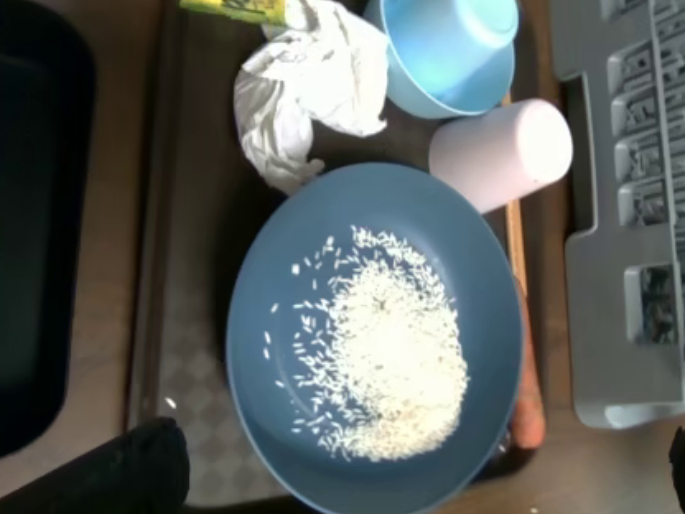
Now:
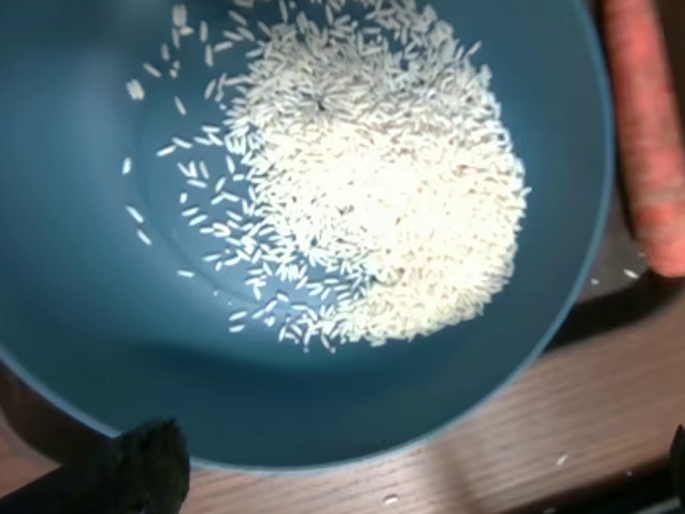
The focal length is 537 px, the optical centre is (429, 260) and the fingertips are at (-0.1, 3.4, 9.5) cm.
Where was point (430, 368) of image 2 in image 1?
[406, 479]
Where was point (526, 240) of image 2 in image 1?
[467, 406]
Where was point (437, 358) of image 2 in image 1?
[410, 474]
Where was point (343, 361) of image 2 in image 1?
[355, 467]
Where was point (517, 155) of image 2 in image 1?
[464, 359]
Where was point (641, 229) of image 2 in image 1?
[515, 416]
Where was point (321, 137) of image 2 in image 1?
[379, 322]
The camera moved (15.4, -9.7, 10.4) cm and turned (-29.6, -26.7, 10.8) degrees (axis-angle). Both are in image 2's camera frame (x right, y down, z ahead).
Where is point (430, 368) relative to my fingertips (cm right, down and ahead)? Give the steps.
Match in image 1: (406, 479)
Lens distortion: small
Without the rotation = (406, 479) rotated by (29.6, 26.7, -10.8) degrees = (685, 169)
Parallax in x = 685 - 430 = 255 px
Pixels from centre = 685 - 429 = 256 px
Depth = (focal length * move right - pixels from centre * move ahead) / parallax = (537 * 15.4 - 256 * 10.4) / 255 = (8269.8 - 2662.4) / 255 = 5607.4 / 255 = 22.0 cm
Right of the camera = (x - centre x) * depth / focal length = (430 - 429) * 22.0 / 537 = 0.0 cm
Down from the camera = (y - centre y) * depth / focal length = (368 - 260) * 22.0 / 537 = 4.4 cm
Offset = (right, down, depth) - fingertips = (0.0, 4.4, 22.0) - (-0.1, 3.4, 9.5) = (0.1, 1.0, 12.5) cm
Is that point where the fingertips would close? no
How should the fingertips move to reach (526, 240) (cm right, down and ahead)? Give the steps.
Match in image 1: (467, 406)
Lens distortion: small
Without the rotation = (467, 406) rotated by (29.6, 26.7, -10.8) degrees = (757, 79)
Parallax in x = 757 - 526 = 231 px
Pixels from centre = 757 - 429 = 328 px
Depth = (focal length * move right - pixels from centre * move ahead) / parallax = (537 * 15.4 - 328 * 10.4) / 231 = (8269.8 - 3411.2) / 231 = 4858.6 / 231 = 21.0 cm
Right of the camera = (x - centre x) * depth / focal length = (526 - 429) * 21.0 / 537 = 3.8 cm
Down from the camera = (y - centre y) * depth / focal length = (240 - 260) * 21.0 / 537 = -0.8 cm
Offset = (right, down, depth) - fingertips = (3.8, -0.8, 21.0) - (-0.1, 3.4, 9.5) = (3.9, -4.2, 11.5) cm
Is that point where the fingertips would close? no
